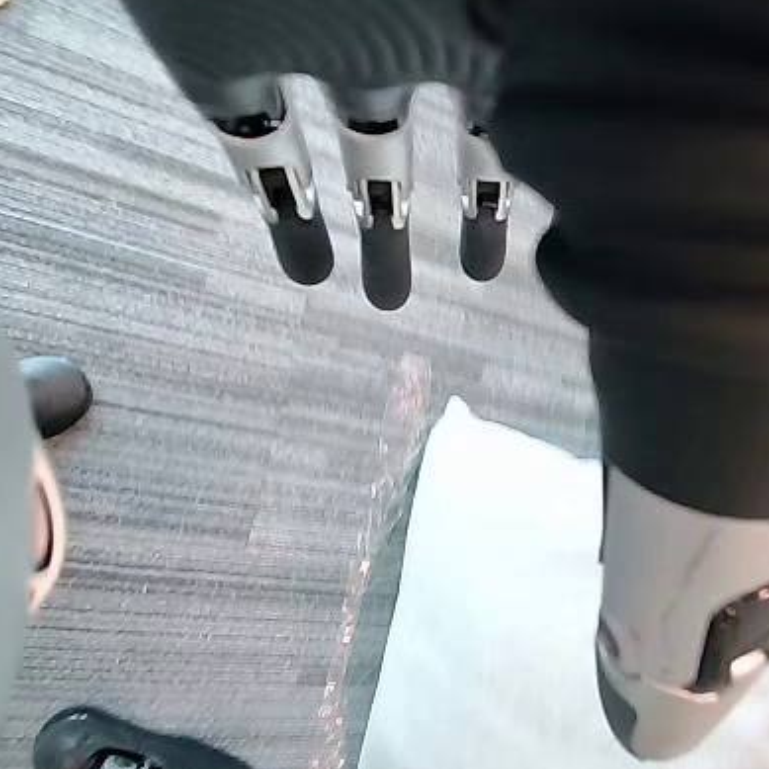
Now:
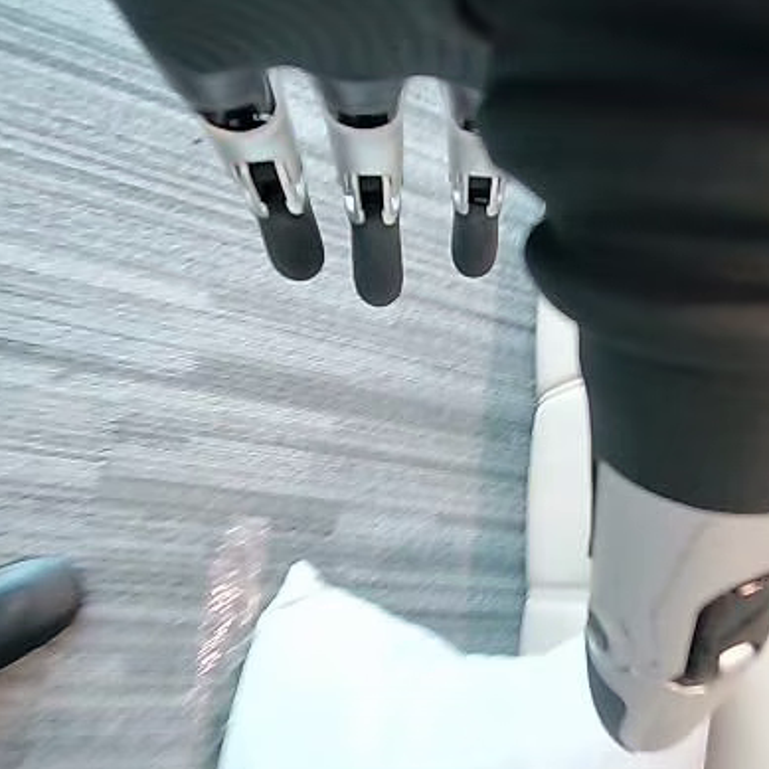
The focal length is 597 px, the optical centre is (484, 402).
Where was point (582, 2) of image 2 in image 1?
on the gripper
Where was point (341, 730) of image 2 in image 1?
[530, 507]
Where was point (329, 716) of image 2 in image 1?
[517, 499]
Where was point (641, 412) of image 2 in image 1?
on the gripper
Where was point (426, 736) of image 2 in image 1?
hidden
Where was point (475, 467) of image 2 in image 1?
hidden
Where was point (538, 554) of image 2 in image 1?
hidden
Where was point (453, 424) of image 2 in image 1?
hidden
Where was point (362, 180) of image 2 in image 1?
on the gripper
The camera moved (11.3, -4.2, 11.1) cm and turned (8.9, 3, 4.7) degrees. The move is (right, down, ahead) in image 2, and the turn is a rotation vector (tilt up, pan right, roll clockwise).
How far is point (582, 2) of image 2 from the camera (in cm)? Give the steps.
Match in image 1: it moves with the camera, so can't triangulate
Depth ~ 4.8 cm
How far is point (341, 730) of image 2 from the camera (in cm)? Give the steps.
Match in image 1: (530, 507)
Lens distortion: small
With the camera's turn undone = (530, 507) rotated by (-8.9, -3, -4.7) degrees = (512, 602)
Parallax in x = 512 - 341 = 171 px
Pixels from centre = 512 - 484 = 28 px
Depth = (focal length * move right - pixels from centre * move ahead) / parallax = (597 * 11.3 - 28 * 11.1) / 171 = (6746.1 - 310.8) / 171 = 6435.3 / 171 = 37.6 cm
